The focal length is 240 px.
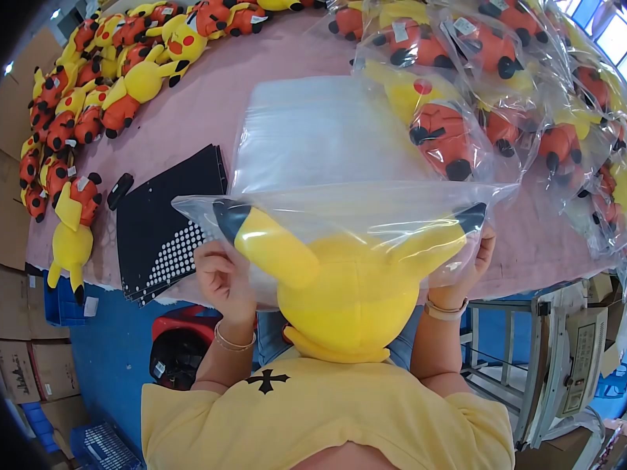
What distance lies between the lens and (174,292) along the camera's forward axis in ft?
1.438

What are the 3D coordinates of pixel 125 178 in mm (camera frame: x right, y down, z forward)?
(-511, -148, 487)

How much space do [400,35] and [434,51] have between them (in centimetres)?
7.6

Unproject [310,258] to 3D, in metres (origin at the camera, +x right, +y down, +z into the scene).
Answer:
(-0.003, 0.023, 0.228)

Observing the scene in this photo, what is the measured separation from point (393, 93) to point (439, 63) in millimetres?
126

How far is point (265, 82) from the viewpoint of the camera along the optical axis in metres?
0.536

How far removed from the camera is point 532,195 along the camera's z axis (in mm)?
412

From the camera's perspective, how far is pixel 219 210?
7.77 inches

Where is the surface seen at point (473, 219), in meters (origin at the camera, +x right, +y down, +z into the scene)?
(0.140, -0.014, 0.177)

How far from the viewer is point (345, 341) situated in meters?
0.224

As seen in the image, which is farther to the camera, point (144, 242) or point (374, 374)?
point (144, 242)

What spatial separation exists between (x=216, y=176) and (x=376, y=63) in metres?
0.419

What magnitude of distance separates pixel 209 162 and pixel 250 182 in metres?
0.119

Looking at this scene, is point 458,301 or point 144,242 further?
point 144,242

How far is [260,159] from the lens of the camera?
0.483 metres

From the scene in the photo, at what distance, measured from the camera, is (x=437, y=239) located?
187mm

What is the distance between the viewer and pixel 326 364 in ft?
0.937

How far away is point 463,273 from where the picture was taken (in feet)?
0.796

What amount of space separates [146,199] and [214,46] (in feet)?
1.989

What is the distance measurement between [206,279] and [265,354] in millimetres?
369
